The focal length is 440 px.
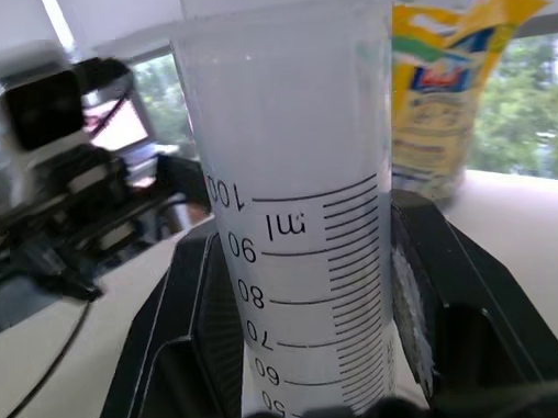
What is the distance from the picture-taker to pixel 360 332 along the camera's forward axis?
3.30 inches

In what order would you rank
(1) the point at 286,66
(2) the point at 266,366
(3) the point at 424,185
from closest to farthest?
(1) the point at 286,66
(2) the point at 266,366
(3) the point at 424,185

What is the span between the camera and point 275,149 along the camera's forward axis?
2.64 inches

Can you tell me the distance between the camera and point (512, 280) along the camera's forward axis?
0.065m

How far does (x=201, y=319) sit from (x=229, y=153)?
2.6cm

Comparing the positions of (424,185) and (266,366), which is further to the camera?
(424,185)

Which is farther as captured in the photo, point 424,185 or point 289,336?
point 424,185

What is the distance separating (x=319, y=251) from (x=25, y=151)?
0.673 feet

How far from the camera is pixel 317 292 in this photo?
77 mm

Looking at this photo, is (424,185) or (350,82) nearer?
(350,82)

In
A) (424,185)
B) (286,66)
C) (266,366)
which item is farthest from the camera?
(424,185)

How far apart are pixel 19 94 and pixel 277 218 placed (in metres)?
0.192

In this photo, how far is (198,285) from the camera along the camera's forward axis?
0.069 m

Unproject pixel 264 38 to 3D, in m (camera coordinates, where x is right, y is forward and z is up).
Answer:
(-0.002, 0.062, 0.025)

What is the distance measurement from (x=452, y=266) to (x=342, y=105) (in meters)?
0.029

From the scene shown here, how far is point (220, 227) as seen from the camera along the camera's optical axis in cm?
7.9

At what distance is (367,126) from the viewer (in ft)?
0.227

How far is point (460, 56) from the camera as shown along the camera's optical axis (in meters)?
0.467

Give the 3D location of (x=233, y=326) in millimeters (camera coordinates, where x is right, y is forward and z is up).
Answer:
(-8, 80, -22)

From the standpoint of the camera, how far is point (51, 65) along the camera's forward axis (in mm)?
215

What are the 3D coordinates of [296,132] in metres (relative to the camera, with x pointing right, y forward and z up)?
(0.003, 0.066, 0.012)

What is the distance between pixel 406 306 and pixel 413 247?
0.043ft

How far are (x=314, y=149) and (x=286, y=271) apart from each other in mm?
22
